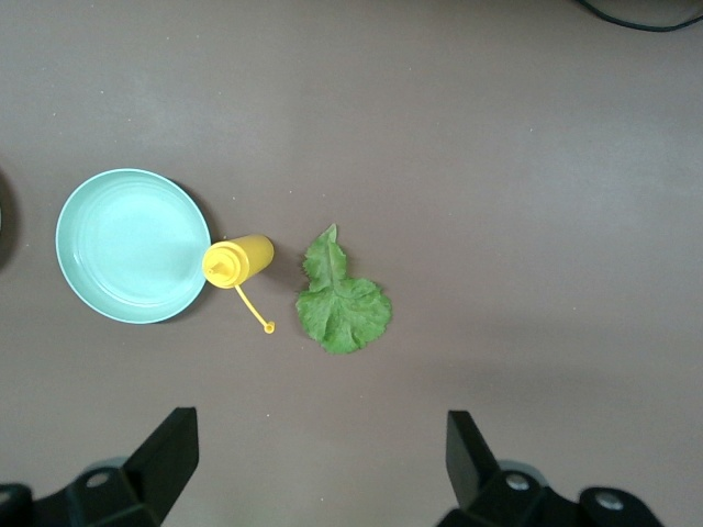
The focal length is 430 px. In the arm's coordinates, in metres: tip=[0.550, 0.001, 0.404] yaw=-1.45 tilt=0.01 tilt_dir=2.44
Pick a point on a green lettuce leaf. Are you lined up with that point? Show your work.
Green lettuce leaf: pixel (345, 312)
Going straight down, the gripper lands at: (345, 273)
Error right in the image ≈ -0.001 m
Error up in the image ≈ -0.051 m
Image right, in the arm's axes = (cos(yaw), sin(yaw)) = (cos(-1.45), sin(-1.45)) = (0.121, -0.993)
Image up, in the arm's axes = (-sin(yaw), cos(yaw)) = (0.993, 0.121)
Move = error right * image right + error up * image up = -0.001 * (0.121, -0.993) + (-0.051) * (0.993, 0.121) = (-0.051, -0.005) m
Target = tip + move = (0.550, 0.001) + (-0.051, -0.005) = (0.499, -0.004) m
Distance to move = sqrt((-0.051)^2 + (-0.005)^2) = 0.051 m
Lined up (within 0.02 m)? 0.051 >= 0.02, so no
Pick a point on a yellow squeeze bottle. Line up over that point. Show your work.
Yellow squeeze bottle: pixel (231, 260)
Going straight down, the gripper lands at: (345, 273)
Error right in the image ≈ -0.109 m
Error up in the image ≈ 0.034 m
Image right, in the arm's axes = (cos(yaw), sin(yaw)) = (cos(-1.45), sin(-1.45)) = (0.121, -0.993)
Image up, in the arm's axes = (-sin(yaw), cos(yaw)) = (0.993, 0.121)
Move = error right * image right + error up * image up = -0.109 * (0.121, -0.993) + 0.034 * (0.993, 0.121) = (0.021, 0.112) m
Target = tip + move = (0.550, 0.001) + (0.021, 0.112) = (0.571, 0.113) m
Distance to move = sqrt(0.021^2 + 0.112^2) = 0.114 m
Lined up before the move (within 0.02 m)? 0.114 >= 0.02, so no
